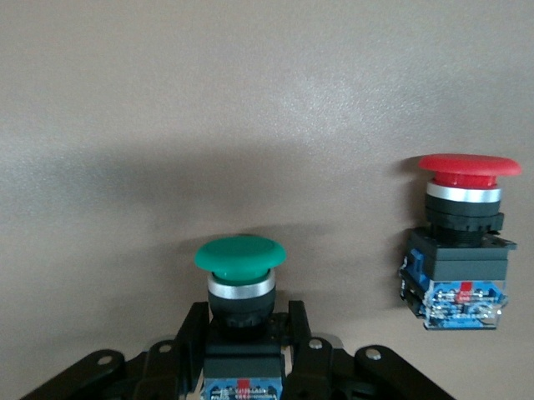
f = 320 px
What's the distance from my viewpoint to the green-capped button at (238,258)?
12.9 centimeters
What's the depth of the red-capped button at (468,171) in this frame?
12.8 centimeters
